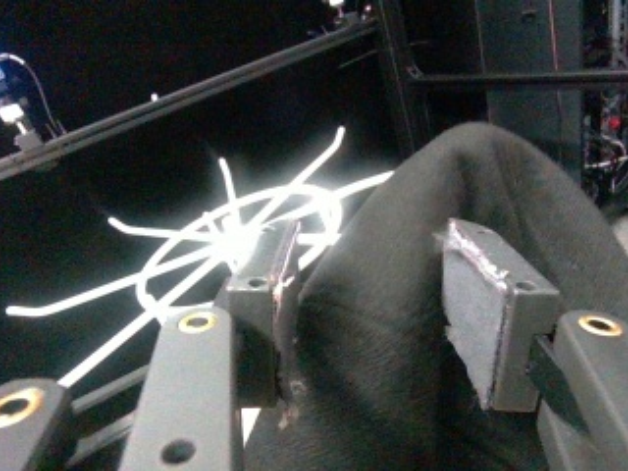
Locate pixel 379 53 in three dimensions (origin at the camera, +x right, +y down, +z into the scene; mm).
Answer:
(228, -628, 1463)

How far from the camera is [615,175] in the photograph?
158.4 cm

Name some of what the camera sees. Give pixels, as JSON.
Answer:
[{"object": "rack", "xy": [238, 230]}, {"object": "hat", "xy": [491, 185]}]

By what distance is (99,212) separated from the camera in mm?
1164

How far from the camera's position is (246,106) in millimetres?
1288

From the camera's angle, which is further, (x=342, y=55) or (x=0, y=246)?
(x=342, y=55)

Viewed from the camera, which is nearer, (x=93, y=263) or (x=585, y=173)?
(x=93, y=263)

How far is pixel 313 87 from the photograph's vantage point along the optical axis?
1386mm

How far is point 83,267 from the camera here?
1180 millimetres

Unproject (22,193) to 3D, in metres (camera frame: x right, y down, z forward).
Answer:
(-0.714, -0.104, 1.065)

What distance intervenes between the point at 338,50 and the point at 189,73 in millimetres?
499

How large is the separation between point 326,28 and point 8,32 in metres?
0.86

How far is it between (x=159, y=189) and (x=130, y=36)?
0.40m

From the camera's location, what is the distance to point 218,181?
1307 millimetres

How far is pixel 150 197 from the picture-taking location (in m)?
1.22

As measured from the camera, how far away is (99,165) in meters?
1.13

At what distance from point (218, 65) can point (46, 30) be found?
1.377 feet
